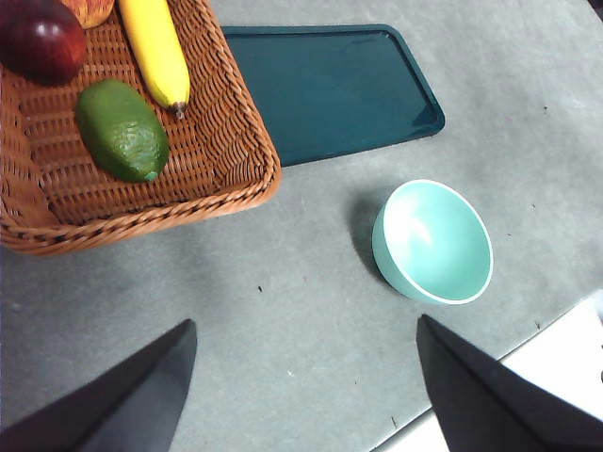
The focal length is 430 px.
What's the forward offset of the brown woven wicker basket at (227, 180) from the fingertips along the tool axis? Roughly is fine.
10 inches
offset fingertips→the dark red-purple round fruit, gripper frame, all three axes
Roughly is fine.
Left by 7 inches, up by 4 inches, forward by 9 inches
What is the projected distance from the fingertips to the flat dark teal tray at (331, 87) along the approach direction? Roughly is fine.
16 inches
